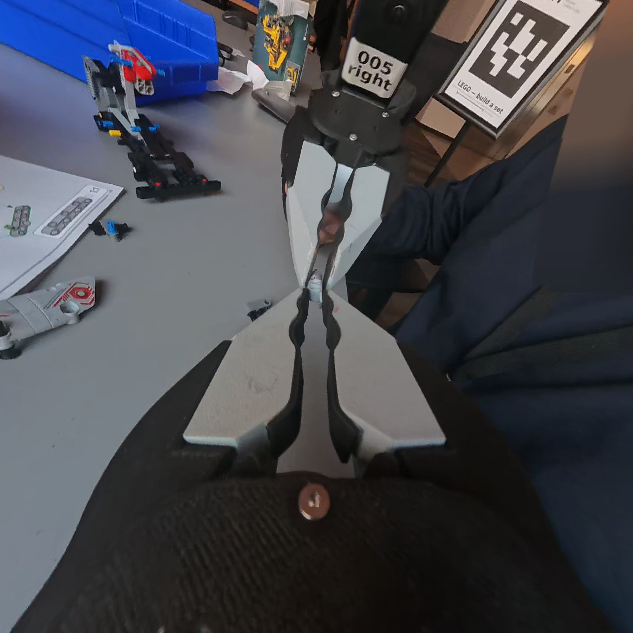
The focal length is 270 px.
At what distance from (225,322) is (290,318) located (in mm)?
119

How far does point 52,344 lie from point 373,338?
0.625 feet

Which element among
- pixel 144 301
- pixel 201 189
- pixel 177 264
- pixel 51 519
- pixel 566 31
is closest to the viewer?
pixel 51 519

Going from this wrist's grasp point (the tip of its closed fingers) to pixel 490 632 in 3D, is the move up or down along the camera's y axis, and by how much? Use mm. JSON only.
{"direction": "down", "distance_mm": 59}

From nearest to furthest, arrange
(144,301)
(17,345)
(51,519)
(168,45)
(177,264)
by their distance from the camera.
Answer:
(51,519), (17,345), (144,301), (177,264), (168,45)

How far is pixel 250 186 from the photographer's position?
1.138 ft

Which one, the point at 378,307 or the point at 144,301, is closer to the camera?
the point at 144,301

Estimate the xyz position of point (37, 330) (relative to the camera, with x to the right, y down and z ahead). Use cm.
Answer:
(-16.0, 0.8, 15.3)

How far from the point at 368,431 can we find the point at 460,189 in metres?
0.395

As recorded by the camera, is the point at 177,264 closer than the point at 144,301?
No

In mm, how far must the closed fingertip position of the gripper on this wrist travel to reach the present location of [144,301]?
135

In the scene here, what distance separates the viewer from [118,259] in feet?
0.695

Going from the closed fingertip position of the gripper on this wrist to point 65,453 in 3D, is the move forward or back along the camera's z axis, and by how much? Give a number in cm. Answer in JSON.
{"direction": "back", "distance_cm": 2.0}

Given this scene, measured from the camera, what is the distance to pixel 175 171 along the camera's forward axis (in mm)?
293

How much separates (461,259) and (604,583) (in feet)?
0.818

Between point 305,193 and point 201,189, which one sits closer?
point 305,193

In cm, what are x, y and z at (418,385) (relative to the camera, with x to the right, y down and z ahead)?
(3.0, 2.0, 7.8)

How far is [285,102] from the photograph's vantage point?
583 millimetres

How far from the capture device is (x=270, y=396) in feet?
0.246

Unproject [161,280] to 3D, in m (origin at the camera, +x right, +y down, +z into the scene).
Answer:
(-0.125, -0.029, 0.213)

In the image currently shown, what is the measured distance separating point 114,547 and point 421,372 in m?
0.080

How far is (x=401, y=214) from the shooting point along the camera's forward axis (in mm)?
363

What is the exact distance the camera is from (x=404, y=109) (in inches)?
34.12

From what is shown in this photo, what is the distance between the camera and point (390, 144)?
7.53 inches

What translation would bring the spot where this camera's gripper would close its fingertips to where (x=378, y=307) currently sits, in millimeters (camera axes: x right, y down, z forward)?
(125, -4, 384)

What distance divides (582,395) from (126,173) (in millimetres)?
434

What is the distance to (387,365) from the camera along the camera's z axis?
0.085 m
